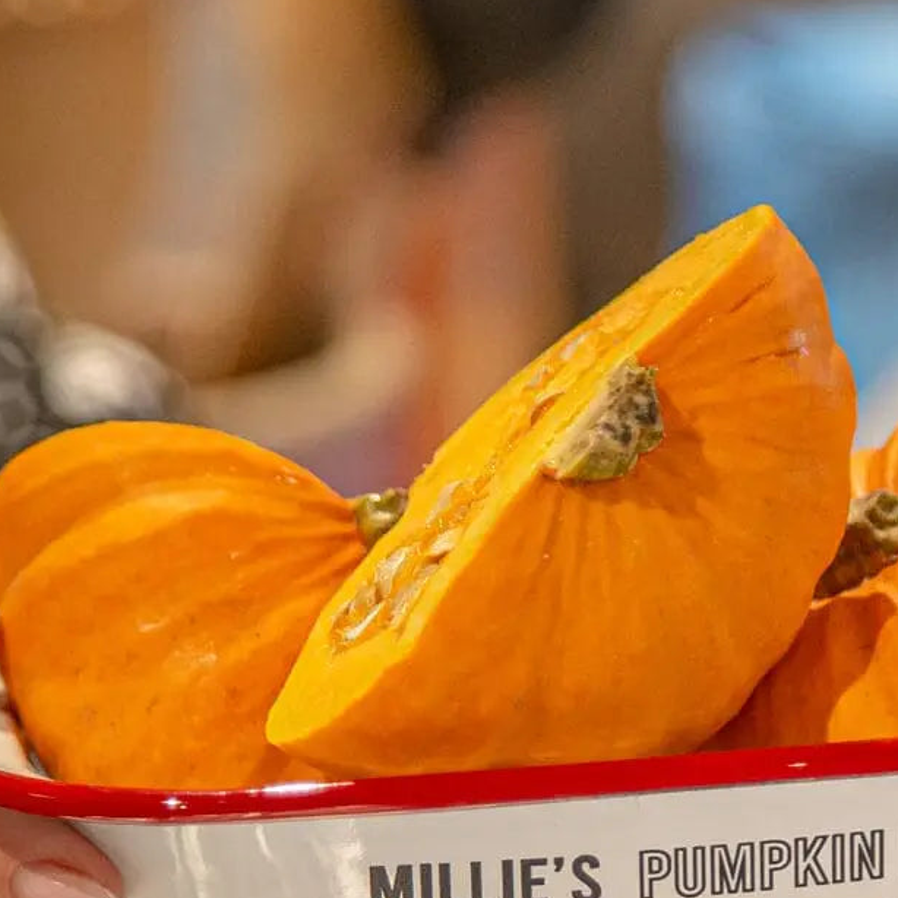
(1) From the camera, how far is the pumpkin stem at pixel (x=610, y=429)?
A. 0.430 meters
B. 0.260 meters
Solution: A
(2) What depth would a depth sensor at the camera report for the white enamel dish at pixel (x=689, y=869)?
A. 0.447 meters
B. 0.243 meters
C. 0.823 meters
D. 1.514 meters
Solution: A
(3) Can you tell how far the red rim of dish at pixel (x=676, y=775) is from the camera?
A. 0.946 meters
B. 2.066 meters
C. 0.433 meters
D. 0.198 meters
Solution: C
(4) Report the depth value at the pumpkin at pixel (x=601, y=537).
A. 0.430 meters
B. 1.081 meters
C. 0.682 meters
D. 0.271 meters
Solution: A
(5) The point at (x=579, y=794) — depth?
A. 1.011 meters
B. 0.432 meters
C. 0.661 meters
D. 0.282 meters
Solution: B
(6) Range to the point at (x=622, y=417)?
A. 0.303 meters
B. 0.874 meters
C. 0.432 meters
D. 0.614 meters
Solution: C
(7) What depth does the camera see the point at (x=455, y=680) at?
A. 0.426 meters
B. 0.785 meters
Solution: A
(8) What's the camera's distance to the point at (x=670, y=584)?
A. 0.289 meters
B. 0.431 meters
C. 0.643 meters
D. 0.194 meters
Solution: B
